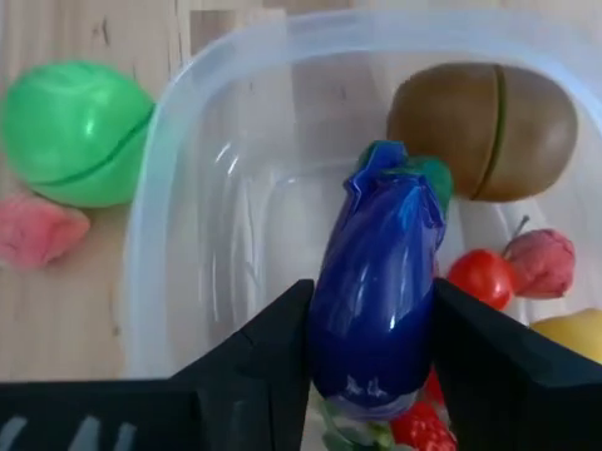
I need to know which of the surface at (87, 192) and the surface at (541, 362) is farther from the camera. The farther one is the surface at (87, 192).
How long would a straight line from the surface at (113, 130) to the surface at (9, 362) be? Roughly 0.09 m.
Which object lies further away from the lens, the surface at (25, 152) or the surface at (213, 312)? I'd go with the surface at (213, 312).
